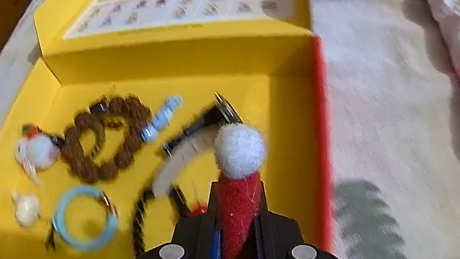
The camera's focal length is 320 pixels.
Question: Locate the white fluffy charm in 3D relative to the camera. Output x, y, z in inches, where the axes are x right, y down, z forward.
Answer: (-8.1, 1.6, 11.3)

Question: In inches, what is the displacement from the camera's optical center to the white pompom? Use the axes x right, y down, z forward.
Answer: (0.0, 0.6, 3.4)

